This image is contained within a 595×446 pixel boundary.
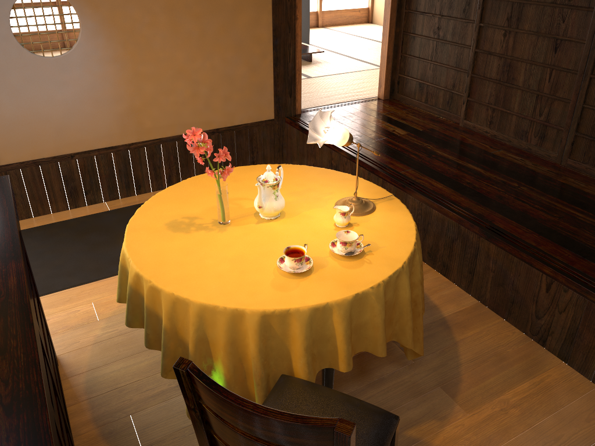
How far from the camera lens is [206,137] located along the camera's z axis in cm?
220

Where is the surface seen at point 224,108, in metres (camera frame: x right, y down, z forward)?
(-0.60, -0.82, 4.23)

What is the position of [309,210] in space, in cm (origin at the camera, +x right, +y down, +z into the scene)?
(6, 1, 244)

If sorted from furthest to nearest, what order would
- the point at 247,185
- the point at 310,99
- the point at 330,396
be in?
the point at 310,99, the point at 247,185, the point at 330,396

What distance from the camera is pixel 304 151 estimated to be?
4.37 metres

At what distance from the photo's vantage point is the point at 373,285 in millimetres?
1919

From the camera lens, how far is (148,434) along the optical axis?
2156mm

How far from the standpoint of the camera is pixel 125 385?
239cm

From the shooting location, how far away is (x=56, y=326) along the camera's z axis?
2.75 metres

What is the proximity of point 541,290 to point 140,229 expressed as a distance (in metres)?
1.95

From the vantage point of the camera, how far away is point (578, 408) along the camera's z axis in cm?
228

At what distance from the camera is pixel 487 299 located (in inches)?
114

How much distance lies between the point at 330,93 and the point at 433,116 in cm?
115

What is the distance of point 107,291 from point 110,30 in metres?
1.81

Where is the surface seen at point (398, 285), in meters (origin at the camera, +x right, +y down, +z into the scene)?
(0.40, 0.31, 2.05)

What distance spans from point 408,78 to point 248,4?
1.69m

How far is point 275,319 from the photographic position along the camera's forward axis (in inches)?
71.2

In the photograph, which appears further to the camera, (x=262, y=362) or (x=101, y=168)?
(x=101, y=168)

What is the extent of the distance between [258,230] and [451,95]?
2817 mm

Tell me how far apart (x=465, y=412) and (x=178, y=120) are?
116 inches

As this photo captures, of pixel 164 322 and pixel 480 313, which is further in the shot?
pixel 480 313

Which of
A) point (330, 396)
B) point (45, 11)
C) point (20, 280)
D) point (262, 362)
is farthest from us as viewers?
point (45, 11)
